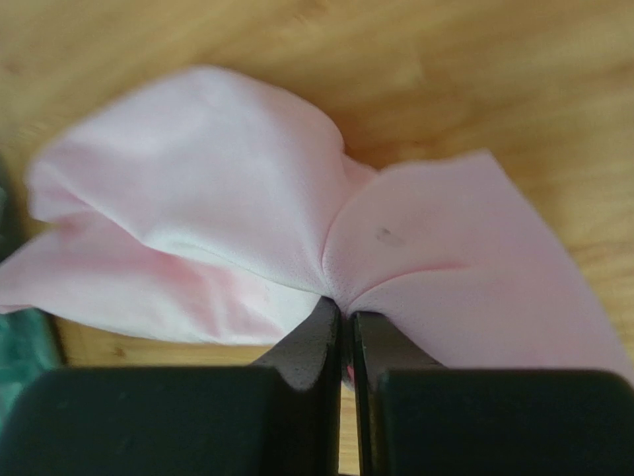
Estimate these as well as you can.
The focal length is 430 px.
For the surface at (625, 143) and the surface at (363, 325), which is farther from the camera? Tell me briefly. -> The surface at (625, 143).
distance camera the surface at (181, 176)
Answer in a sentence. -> It's roughly 0.282 m from the lens.
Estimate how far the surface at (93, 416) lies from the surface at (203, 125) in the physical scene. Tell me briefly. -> About 0.269 m apart.
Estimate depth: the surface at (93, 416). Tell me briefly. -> 0.033 m from the camera.
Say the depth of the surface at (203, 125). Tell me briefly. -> Maybe 0.282 m.
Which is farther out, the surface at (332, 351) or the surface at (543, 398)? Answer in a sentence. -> It would be the surface at (332, 351).
